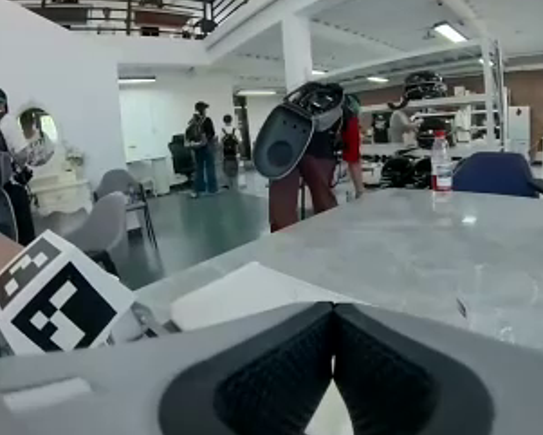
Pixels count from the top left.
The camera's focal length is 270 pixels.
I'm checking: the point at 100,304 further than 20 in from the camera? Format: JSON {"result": false}
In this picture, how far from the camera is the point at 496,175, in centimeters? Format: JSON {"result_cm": 89.7}
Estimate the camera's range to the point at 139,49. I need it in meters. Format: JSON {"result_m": 4.018}
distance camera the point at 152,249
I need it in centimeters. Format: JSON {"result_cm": 288.4}
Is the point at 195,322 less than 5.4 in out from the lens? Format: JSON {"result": false}
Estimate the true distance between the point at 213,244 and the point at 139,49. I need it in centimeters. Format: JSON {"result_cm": 364.7}
